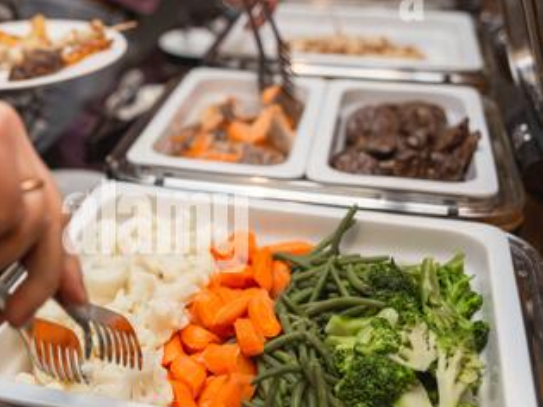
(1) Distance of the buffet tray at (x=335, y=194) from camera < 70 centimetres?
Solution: No.
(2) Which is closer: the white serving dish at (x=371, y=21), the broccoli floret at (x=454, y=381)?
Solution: The broccoli floret.
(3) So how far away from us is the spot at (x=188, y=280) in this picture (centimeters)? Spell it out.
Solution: One hundred fourteen centimetres.
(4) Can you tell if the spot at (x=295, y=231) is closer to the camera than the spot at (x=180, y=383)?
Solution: No.
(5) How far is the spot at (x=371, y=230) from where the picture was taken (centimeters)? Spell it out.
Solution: One hundred twenty-three centimetres.
